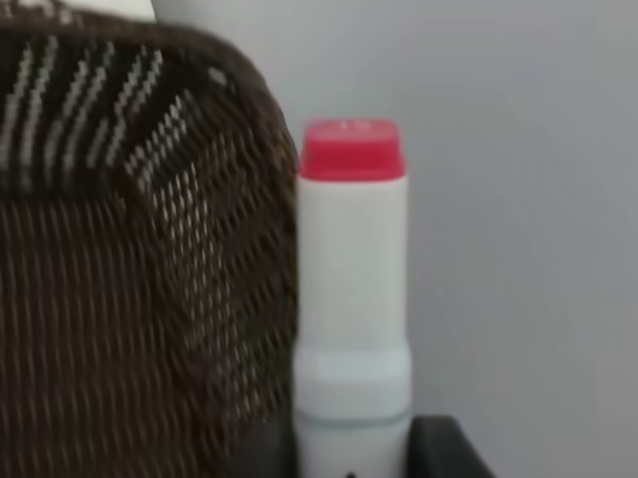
> Using depth, how far is the spot at pixel (139, 308) from the spot at pixel (132, 180)? Reply in plain English.
That's roughly 69 mm.
> Can you tell how far the spot at pixel (478, 270) is from the camera? Reply in plain English.
Roughly 358 mm from the viewpoint.
> Please determine how far apart the spot at pixel (478, 270) and the spot at pixel (152, 390) are. Reply in plain English.
Just about 162 mm.
